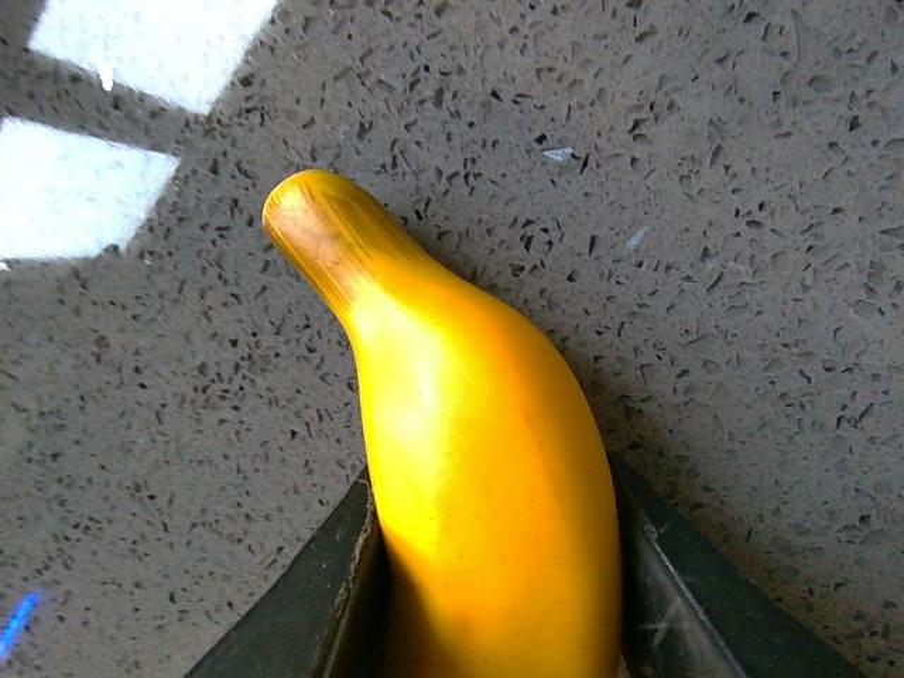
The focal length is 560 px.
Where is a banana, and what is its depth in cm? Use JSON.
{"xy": [495, 495], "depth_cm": 7.2}
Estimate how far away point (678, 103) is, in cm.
9.2
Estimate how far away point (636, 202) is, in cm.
9.6
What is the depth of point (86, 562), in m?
0.13
